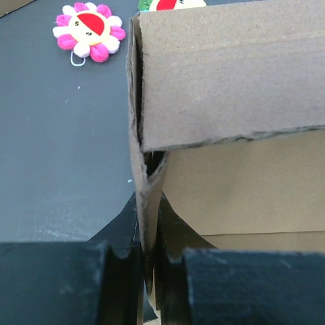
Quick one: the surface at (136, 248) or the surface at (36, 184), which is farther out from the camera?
surface at (36, 184)

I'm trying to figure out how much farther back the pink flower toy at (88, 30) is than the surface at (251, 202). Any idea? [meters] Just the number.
0.049

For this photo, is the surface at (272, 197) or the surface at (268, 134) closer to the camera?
surface at (268, 134)

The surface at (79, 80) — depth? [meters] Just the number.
0.257

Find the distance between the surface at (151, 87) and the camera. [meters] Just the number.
0.071

